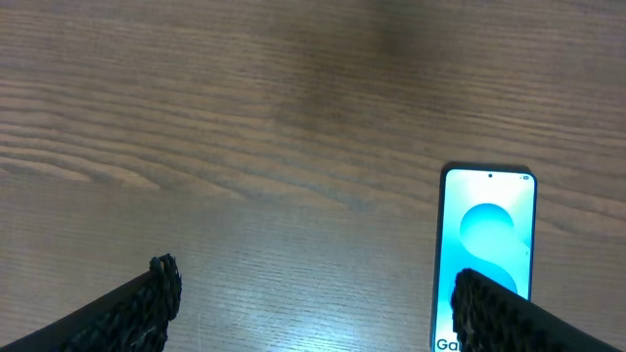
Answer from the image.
* **finger-to-phone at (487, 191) gap:** 216mm
